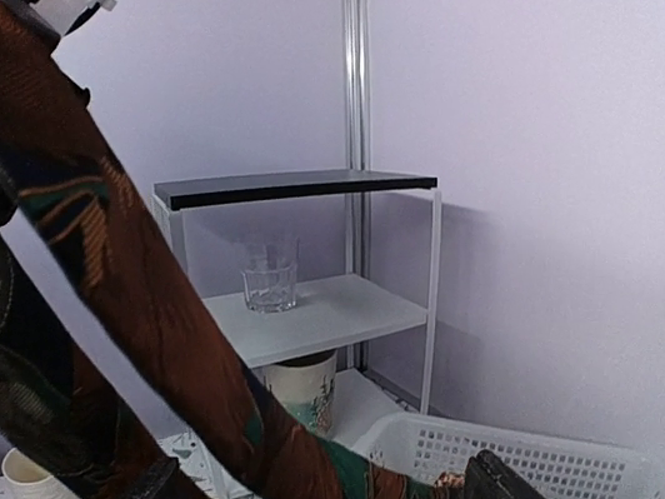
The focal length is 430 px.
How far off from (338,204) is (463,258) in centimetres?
23.4

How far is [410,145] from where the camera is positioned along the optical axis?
2.092 ft

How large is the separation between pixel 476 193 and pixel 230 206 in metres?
0.345

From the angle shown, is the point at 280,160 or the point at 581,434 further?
the point at 280,160

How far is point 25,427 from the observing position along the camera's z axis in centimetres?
7.9

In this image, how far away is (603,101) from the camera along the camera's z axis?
1.244 ft

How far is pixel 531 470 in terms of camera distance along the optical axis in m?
0.399

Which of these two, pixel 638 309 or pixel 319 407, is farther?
pixel 319 407

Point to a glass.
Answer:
[270, 279]

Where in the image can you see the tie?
[119, 277]

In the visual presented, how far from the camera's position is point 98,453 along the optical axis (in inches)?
3.62

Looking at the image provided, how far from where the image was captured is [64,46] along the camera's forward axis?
0.436 m

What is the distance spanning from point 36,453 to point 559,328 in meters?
0.524

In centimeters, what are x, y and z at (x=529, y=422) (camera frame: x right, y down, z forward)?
(27.1, 23.4, 51.0)

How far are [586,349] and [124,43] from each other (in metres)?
0.705

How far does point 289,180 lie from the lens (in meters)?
0.453

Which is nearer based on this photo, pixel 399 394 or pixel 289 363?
pixel 289 363

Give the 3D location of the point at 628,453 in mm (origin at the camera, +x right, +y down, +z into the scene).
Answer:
(325, 219, 352)

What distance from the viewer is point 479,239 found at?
557 millimetres
